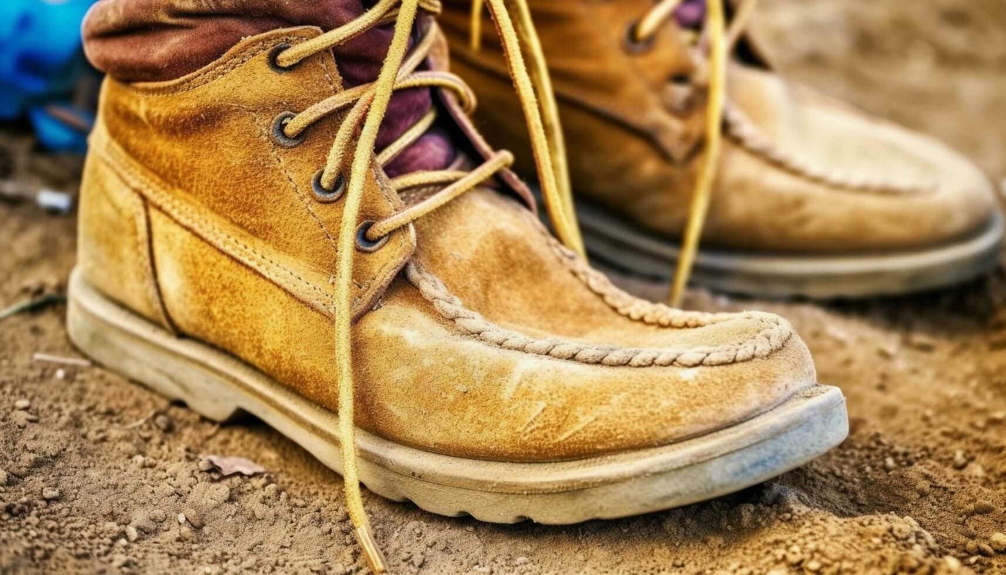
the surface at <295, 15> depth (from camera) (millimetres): 459
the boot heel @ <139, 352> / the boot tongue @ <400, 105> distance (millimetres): 150
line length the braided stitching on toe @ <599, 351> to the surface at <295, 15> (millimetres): 153
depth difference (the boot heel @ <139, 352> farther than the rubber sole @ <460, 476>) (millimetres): 75
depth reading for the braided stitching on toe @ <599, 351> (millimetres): 456
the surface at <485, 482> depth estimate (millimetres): 459
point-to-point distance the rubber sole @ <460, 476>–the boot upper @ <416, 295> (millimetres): 65
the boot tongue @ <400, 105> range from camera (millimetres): 486
